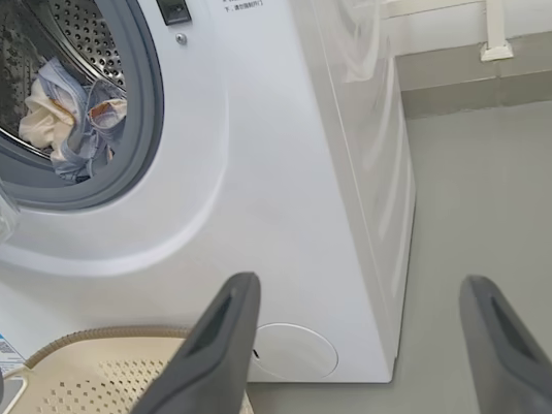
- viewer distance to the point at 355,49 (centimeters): 49.6
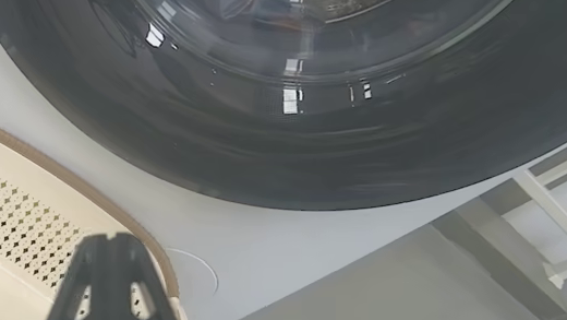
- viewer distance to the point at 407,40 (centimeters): 40.6
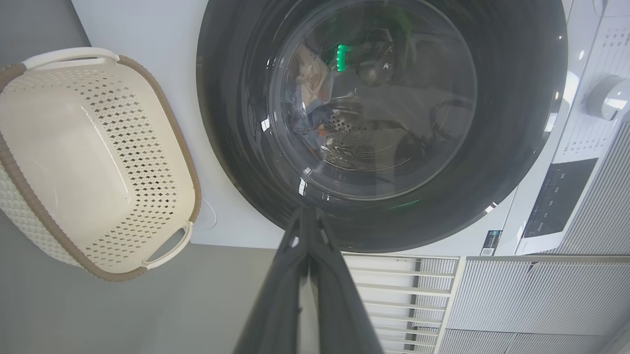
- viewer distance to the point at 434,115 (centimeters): 33.6
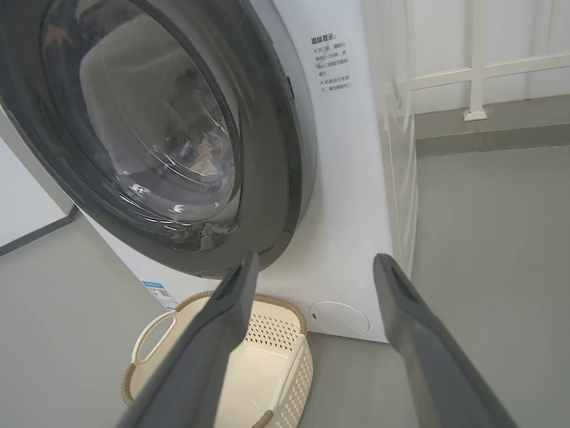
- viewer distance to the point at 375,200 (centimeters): 31.4
